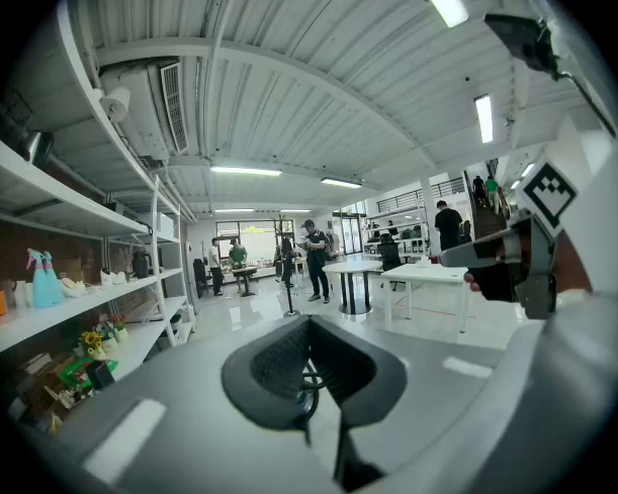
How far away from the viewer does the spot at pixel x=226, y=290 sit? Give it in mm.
It's about 4476 mm away.
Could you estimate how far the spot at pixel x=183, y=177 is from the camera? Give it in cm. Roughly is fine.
I'd say 250 cm.
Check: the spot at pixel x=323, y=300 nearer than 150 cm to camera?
No
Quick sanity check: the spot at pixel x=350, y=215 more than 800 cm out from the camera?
No
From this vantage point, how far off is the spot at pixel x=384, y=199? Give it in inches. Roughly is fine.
Estimated at 229 in.
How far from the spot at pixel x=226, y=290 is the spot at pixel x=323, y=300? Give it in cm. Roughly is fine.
That's roughly 334 cm.
